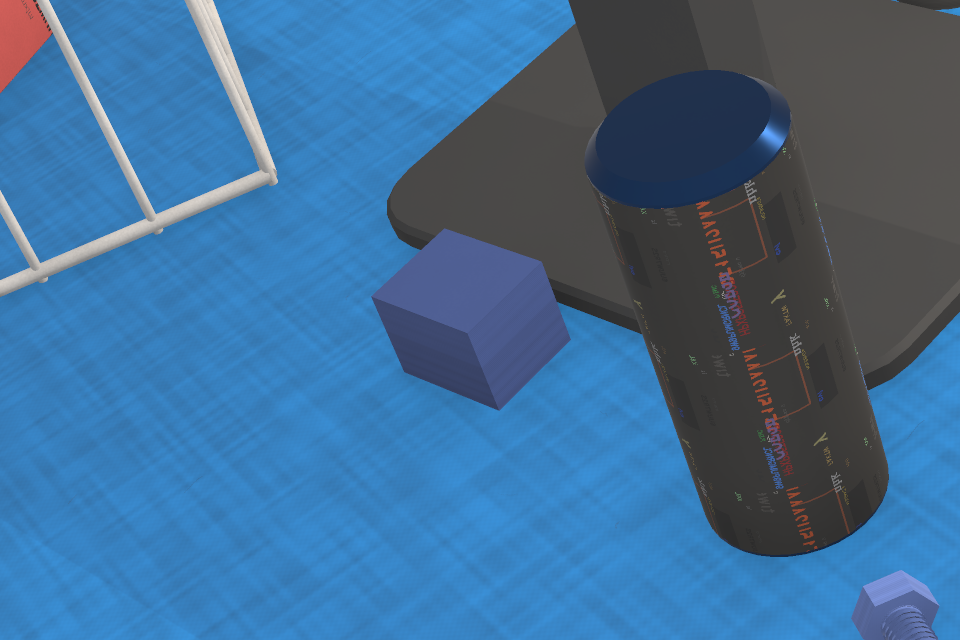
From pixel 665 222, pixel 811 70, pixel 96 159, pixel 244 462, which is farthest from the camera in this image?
pixel 96 159

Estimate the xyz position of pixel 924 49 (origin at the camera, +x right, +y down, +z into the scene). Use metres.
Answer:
(0.150, -0.091, 0.789)

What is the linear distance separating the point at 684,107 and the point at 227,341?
0.26m

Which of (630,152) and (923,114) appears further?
(923,114)

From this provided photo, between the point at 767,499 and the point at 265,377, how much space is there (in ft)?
0.70

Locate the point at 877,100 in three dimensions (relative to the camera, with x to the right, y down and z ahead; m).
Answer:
(0.132, -0.073, 0.776)

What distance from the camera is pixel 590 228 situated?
77.1cm

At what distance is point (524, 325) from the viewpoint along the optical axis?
72.9 centimetres

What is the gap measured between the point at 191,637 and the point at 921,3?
34.1 centimetres

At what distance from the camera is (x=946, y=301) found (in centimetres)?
69.3

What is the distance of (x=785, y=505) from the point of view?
629 millimetres

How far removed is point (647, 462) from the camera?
693mm

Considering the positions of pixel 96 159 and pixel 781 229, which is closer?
pixel 781 229

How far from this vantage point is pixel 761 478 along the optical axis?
623 millimetres

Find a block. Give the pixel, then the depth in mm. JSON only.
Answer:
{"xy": [472, 318], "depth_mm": 716}

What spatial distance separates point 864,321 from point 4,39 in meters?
0.44

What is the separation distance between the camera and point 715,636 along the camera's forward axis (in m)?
0.63

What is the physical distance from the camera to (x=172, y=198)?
881 mm
